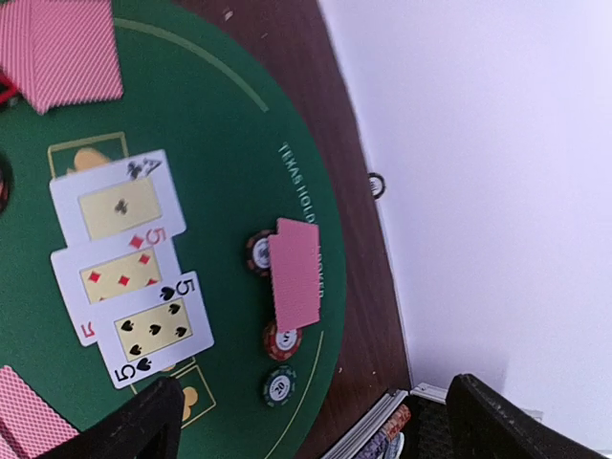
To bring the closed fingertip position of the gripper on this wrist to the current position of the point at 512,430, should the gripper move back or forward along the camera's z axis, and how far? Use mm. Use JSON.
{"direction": "back", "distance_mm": 34}

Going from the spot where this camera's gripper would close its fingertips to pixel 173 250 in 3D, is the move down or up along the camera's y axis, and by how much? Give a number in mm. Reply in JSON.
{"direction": "up", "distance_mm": 38}

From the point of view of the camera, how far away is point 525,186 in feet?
1.11

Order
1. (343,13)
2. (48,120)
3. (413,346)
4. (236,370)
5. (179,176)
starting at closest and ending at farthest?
(48,120) < (179,176) < (236,370) < (343,13) < (413,346)

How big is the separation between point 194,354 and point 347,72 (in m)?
0.41

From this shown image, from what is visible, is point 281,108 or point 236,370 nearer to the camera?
point 236,370

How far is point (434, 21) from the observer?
33.4 cm

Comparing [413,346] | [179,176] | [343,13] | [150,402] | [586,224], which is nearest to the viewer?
[150,402]

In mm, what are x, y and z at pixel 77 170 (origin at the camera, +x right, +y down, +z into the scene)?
(-149, -36, 169)

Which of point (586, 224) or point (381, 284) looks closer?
point (586, 224)

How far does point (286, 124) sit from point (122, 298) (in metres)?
0.22

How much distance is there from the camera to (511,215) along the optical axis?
36.2 cm

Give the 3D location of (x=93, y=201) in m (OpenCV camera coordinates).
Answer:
(-0.141, -0.017, 0.177)

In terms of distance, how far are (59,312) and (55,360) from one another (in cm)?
3.2

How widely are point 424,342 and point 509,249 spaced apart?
0.23 metres

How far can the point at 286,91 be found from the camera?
323 millimetres

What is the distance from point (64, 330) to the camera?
15.6 cm

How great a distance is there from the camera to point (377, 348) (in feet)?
1.43

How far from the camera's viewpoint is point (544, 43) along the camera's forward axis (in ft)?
0.86

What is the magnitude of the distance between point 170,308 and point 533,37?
0.46 m

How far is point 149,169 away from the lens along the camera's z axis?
0.21 meters

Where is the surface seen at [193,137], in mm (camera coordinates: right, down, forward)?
(-92, -71, 237)

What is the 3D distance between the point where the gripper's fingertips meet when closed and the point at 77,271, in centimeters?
16.8

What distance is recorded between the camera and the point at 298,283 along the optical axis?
307mm

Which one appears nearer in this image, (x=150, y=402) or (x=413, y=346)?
(x=150, y=402)

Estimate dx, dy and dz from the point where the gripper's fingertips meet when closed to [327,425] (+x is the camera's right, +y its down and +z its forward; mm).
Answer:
(19, 185, 251)

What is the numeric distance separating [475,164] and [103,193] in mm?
399
